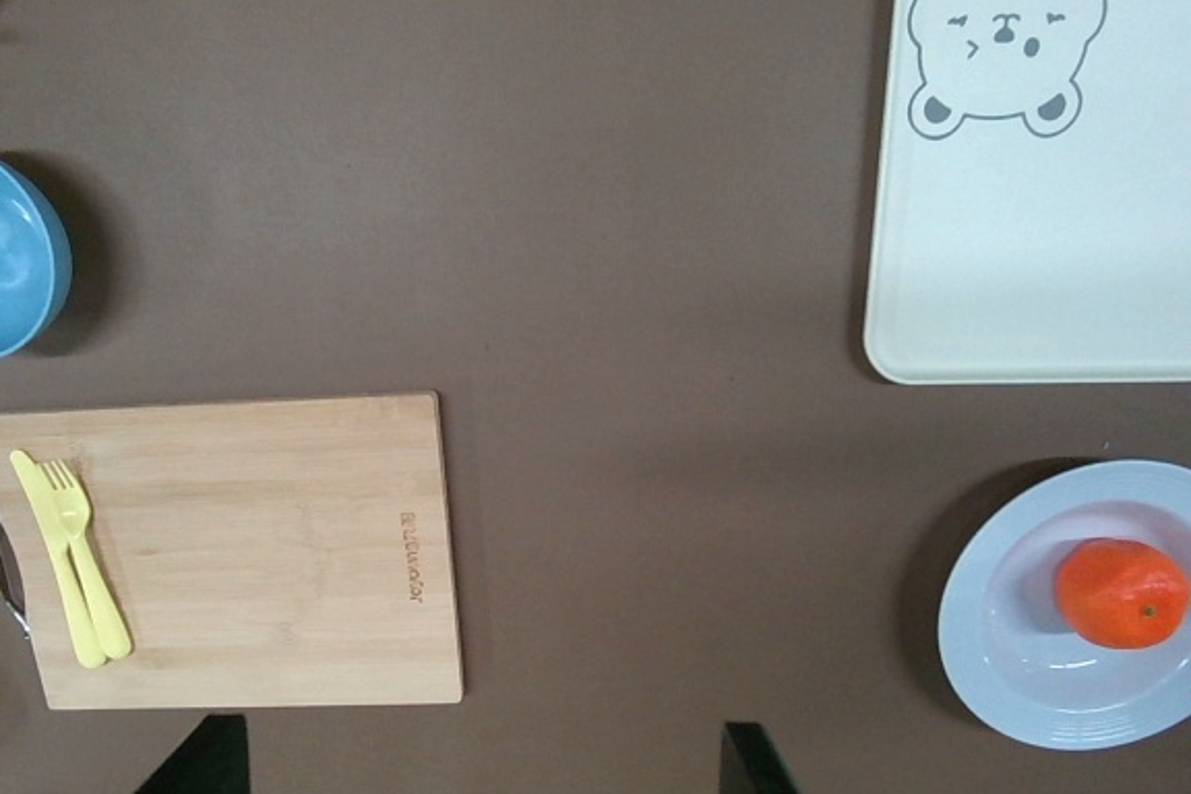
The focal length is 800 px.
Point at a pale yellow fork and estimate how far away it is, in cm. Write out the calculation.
Pixel: (71, 501)
Edges: (57, 462), (122, 656)
Size in pixels = √((122 − 57)² + (656 − 462)²) = 205 px
Actual size ≈ 15.3 cm
Depth = focal length × actual size ÷ size in pixels = 800 × 15.3 ÷ 205 = 59.7 cm
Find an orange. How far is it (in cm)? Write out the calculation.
Pixel: (1119, 590)
Edges: (1122, 540), (1122, 648)
Size in pixels = 648 − 540 = 108 px
Actual size ≈ 7.1 cm
Depth = focal length × actual size ÷ size in pixels = 800 × 7.1 ÷ 108 = 52.6 cm
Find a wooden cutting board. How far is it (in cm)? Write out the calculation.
Pixel: (273, 542)
Edges: (20, 568), (450, 547)
Size in pixels = √((450 − 20)² + (568 − 547)²) = 431 px
Actual size ≈ 32.5 cm
Depth = focal length × actual size ÷ size in pixels = 800 × 32.5 ÷ 431 = 60.3 cm
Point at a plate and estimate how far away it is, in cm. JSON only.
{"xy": [1047, 687], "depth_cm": 58.3}
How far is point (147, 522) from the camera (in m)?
0.580
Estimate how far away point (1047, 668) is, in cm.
58.3
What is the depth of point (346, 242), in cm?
53.3
